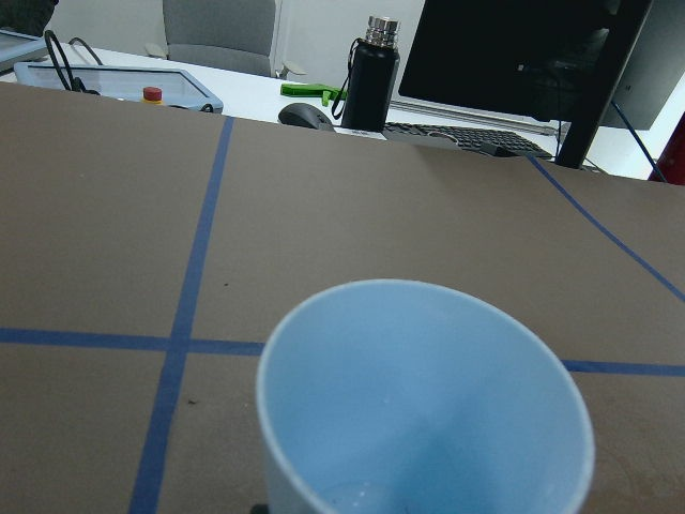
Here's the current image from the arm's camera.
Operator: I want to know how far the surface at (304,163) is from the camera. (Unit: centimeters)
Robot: About 51.1 cm.
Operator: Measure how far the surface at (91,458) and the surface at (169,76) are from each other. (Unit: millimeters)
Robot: About 883 mm apart.
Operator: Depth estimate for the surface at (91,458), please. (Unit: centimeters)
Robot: It's 19.8 cm away.
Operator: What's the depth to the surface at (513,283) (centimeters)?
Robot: About 38.5 cm from the camera.
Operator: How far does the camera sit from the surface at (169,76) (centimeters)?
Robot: Approximately 94.0 cm.
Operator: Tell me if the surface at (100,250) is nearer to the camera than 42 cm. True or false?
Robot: true
